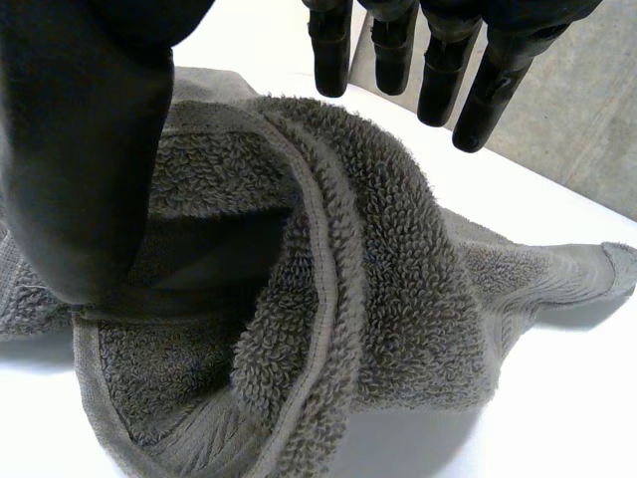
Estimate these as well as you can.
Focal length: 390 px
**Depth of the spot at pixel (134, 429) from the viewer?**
11.6 centimeters

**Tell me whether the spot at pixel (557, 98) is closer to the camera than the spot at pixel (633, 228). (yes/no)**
no

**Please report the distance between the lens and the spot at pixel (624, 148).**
58.3 centimeters

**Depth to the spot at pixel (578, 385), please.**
19.8 centimeters

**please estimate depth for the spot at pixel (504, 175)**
57.4 centimeters

